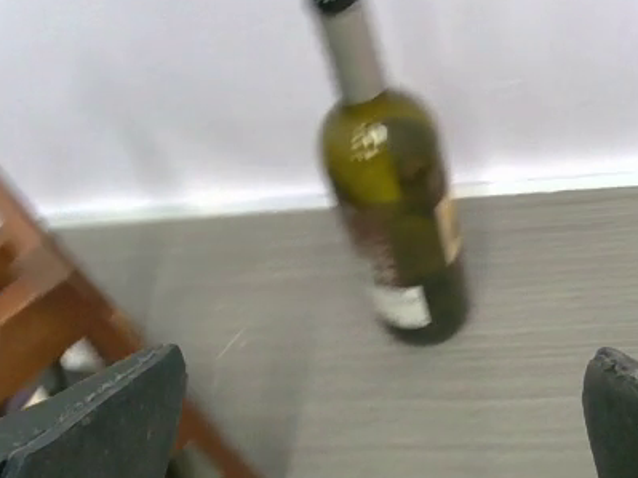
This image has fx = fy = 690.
**Question:** Depth ordering question: the point at [109, 290] in front of the point at [376, 218] relative to the camera?
**Answer:** no

**Question:** Which is the closer of the two, the point at [215, 82] or the point at [167, 454]?
**Answer:** point at [167, 454]

**Question:** What is the distance between the camera and the point at [155, 176] (inches)? Leave out the unit.
**Answer:** 27.5

